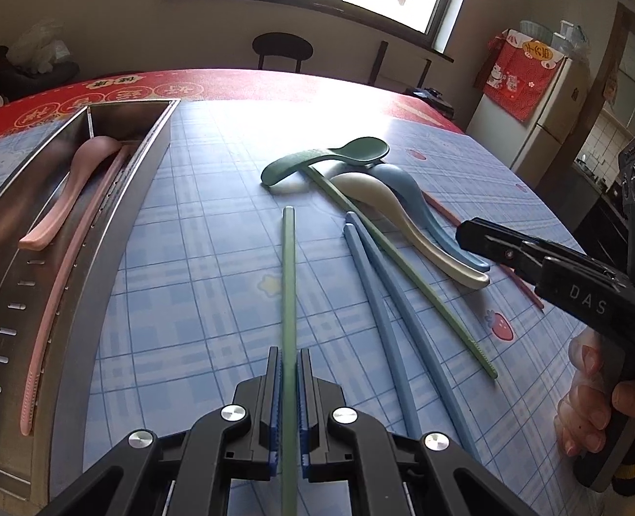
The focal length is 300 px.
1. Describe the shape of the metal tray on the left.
The metal tray is rectangular.
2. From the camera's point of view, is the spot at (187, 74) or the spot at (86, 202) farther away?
the spot at (187, 74)
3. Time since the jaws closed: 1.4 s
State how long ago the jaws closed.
1.4 s ago
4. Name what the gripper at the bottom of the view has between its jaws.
The gripper has a green chopstick between its jaws.
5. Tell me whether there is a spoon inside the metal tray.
Yes, there is a spoon inside the metal tray.
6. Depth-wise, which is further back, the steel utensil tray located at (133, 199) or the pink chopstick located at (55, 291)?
the steel utensil tray
